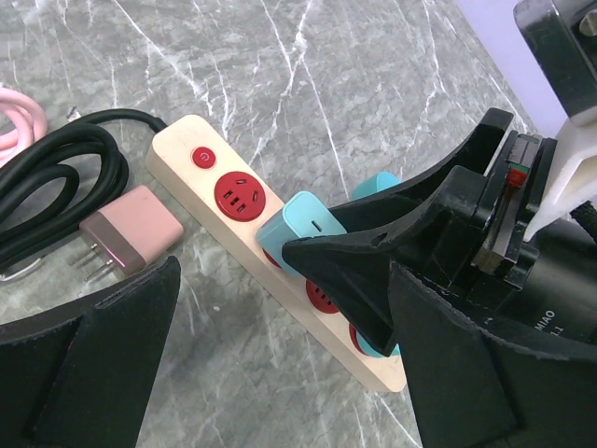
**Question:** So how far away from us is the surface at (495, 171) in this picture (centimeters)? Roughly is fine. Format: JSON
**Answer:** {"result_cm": 12}

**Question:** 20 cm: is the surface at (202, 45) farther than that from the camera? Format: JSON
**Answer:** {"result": true}

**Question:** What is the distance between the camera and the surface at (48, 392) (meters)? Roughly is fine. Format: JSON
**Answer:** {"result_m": 0.07}

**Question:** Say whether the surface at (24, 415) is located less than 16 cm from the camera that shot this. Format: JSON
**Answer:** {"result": true}

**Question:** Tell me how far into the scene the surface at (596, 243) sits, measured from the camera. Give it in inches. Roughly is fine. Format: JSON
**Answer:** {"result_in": 5}

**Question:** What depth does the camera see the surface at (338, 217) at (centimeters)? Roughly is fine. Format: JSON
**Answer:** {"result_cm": 22}

